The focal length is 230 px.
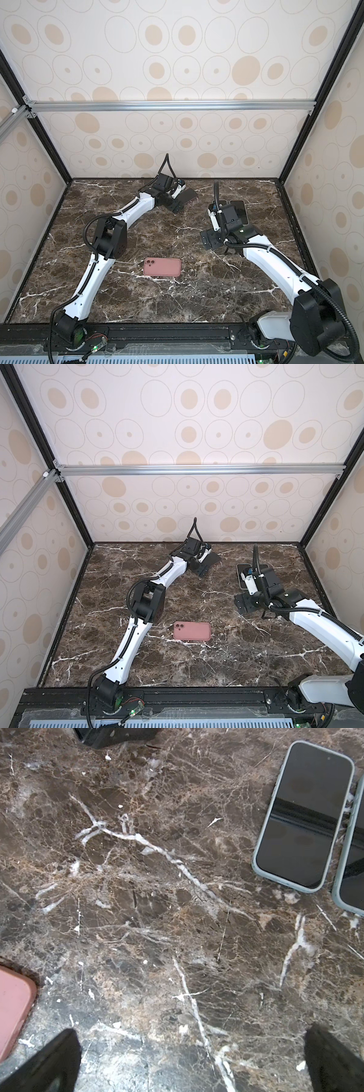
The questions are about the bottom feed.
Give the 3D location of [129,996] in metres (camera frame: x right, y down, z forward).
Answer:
(-0.049, 0.076, 0.223)

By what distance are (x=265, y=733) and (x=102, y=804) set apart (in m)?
0.199

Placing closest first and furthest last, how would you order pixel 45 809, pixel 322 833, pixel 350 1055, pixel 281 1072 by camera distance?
pixel 350 1055, pixel 281 1072, pixel 322 833, pixel 45 809

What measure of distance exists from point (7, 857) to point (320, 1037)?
29.6cm

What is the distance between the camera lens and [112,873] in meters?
0.241

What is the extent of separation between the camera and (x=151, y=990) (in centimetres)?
22.3

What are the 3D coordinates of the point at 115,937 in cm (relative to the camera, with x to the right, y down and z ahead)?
(-6.4, 2.5, 23.1)

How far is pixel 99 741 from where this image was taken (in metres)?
0.213

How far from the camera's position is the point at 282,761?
10.07 inches

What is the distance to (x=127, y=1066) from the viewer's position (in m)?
0.215

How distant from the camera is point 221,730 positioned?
263mm

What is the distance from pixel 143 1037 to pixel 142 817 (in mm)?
205

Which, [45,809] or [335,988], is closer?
[335,988]

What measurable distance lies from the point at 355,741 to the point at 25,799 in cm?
37.4

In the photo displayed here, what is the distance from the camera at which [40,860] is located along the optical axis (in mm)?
245

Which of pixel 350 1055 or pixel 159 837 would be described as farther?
pixel 159 837

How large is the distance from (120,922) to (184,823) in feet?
0.386

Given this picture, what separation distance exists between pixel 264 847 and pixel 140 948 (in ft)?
0.509

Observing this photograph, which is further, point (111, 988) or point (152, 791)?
point (152, 791)

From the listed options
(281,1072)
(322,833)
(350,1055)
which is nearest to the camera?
(350,1055)

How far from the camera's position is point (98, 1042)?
21.8cm

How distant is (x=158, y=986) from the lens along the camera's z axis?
0.224 metres

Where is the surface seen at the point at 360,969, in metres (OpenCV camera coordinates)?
(0.176, 0.054, 0.221)
